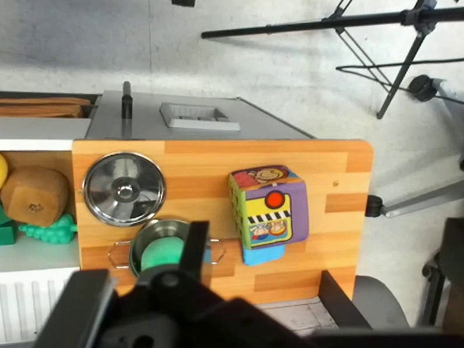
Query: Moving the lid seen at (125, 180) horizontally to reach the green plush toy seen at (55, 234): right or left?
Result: left
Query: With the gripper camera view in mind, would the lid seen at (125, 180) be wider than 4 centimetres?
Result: yes
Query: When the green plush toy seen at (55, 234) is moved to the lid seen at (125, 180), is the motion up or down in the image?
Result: up
